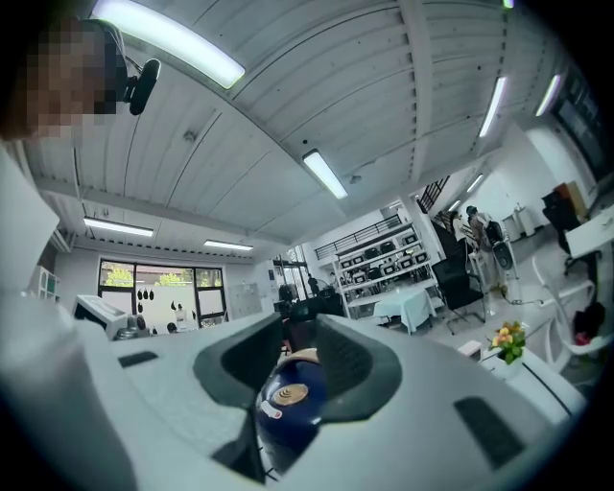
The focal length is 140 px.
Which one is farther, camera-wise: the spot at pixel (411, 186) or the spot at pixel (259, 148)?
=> the spot at pixel (411, 186)
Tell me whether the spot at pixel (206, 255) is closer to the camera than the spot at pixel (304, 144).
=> No.
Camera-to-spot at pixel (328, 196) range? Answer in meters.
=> Close to 2.61 m.
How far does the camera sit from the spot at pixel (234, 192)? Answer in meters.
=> Looks like 2.10 m.
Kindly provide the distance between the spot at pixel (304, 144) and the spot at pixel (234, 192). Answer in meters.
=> Estimated: 1.27 m.
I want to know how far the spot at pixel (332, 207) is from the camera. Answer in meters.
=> Estimated at 3.24 m.
